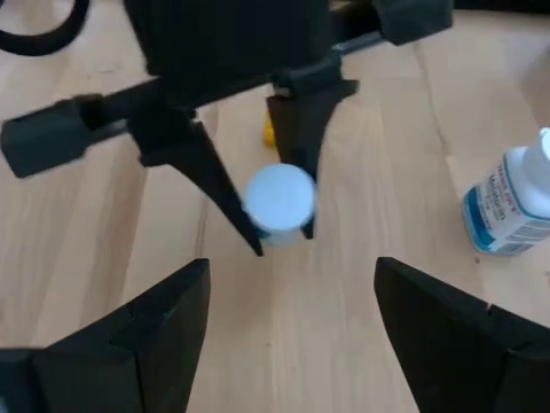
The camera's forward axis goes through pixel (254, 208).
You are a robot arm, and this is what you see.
> State the position of the small white-capped bottle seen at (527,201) relative to the fingertips of the gripper as x, y, z values in centimetres, with the camera axes being x right, y down, z forward.
(14.6, -2.3, 10.3)
